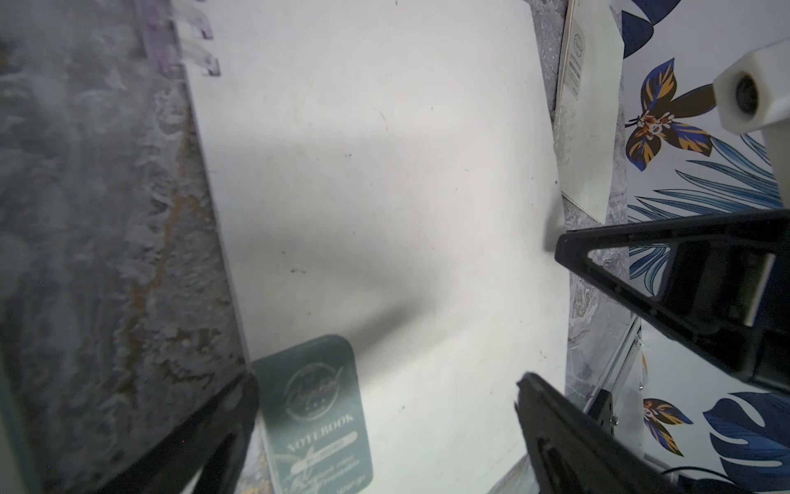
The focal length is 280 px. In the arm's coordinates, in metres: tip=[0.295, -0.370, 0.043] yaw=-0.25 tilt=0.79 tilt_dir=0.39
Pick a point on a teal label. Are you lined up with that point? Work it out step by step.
Teal label: pixel (312, 411)
Where the gripper would land, going straight down: (347, 359)
Offset right in the picture: about -0.016 m
Offset up in the picture: about -0.015 m
Picture right, in the arm's axes = (cos(yaw), sin(yaw)) = (cos(-0.25), sin(-0.25)) = (0.969, -0.247)
Picture up, in the arm's axes = (-sin(yaw), cos(yaw)) = (0.247, 0.969)
Move = offset right * picture right + offset up * picture up = -0.016 * (0.969, -0.247) + (-0.015) * (0.247, 0.969) = (-0.019, -0.011) m
Target = tip + move = (0.295, -0.370) + (-0.019, -0.011) = (0.276, -0.381) m
Length of the move = sqrt((-0.019)^2 + (-0.011)^2) = 0.022 m
Lined up (within 0.02 m)? 0.022 >= 0.02, so no
